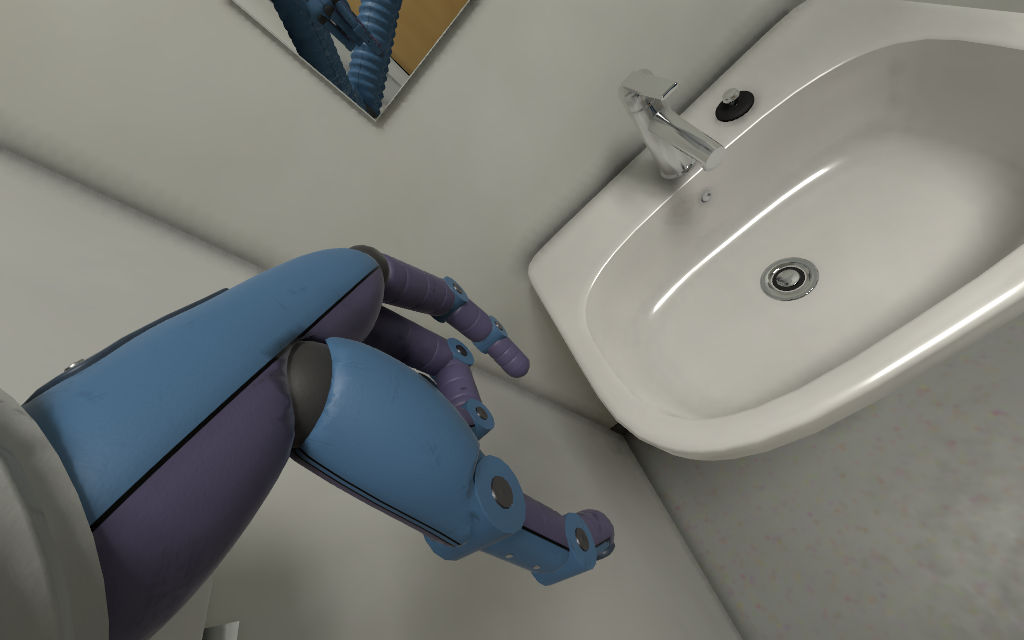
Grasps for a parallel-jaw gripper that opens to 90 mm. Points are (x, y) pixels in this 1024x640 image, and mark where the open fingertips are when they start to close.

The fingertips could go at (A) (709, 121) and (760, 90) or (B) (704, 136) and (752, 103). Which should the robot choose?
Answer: A

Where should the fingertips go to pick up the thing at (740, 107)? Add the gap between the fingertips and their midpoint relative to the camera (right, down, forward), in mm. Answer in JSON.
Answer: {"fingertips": [[710, 118], [758, 92]], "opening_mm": 61, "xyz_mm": [302, -292, 548]}

